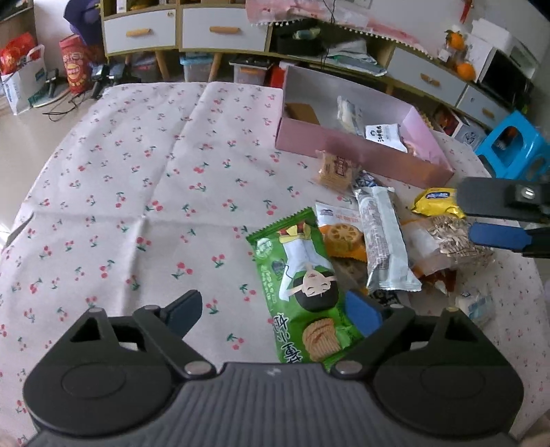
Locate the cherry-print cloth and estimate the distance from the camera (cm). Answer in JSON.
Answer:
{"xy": [144, 178], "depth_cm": 23.7}

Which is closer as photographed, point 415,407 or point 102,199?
point 415,407

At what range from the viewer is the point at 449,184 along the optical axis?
0.334m

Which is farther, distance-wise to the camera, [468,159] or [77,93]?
[77,93]

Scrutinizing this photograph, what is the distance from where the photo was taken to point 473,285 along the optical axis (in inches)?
9.08

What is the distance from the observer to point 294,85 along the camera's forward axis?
1.243ft

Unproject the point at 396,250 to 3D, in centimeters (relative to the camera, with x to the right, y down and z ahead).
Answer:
(8.7, 1.2, 16.5)

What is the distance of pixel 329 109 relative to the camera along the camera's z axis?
0.375 metres

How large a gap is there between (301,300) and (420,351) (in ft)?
0.309

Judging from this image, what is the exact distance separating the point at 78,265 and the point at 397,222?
27.7 cm

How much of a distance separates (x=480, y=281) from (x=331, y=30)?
1.106m

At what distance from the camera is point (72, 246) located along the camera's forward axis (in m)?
0.183

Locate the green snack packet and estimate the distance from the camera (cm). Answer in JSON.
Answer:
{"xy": [303, 289], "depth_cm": 15.3}

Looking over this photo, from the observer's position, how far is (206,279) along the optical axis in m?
0.192

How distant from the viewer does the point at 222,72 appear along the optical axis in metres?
1.004

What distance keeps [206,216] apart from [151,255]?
0.199ft

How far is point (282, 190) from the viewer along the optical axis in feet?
0.831

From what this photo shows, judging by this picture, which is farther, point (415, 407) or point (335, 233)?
point (335, 233)

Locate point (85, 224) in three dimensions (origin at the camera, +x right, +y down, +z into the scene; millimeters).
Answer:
(-179, -9, 198)
